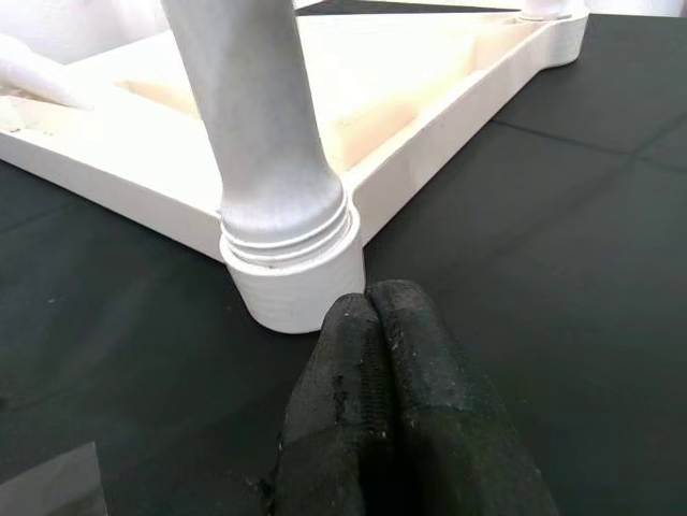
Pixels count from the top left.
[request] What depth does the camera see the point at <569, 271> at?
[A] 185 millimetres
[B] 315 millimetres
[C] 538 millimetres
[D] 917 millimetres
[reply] [A] 185 millimetres
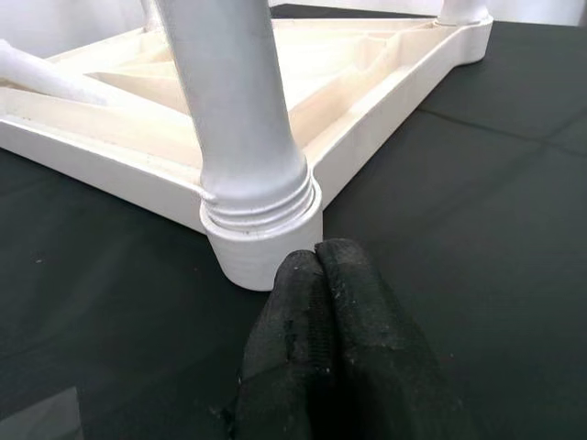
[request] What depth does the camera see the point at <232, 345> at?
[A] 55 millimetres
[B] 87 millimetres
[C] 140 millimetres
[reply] [C] 140 millimetres
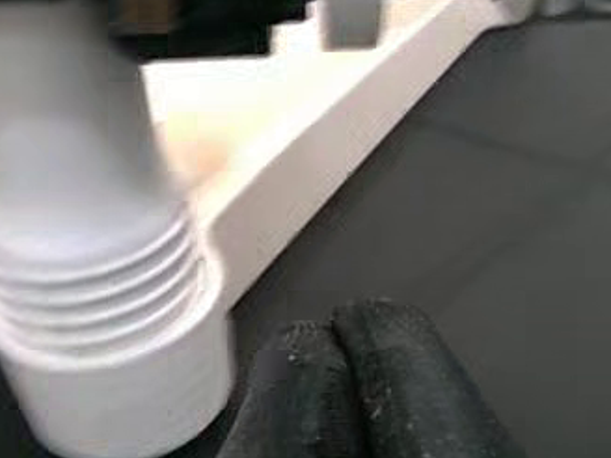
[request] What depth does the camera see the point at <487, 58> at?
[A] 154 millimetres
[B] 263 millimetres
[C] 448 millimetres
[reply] [C] 448 millimetres
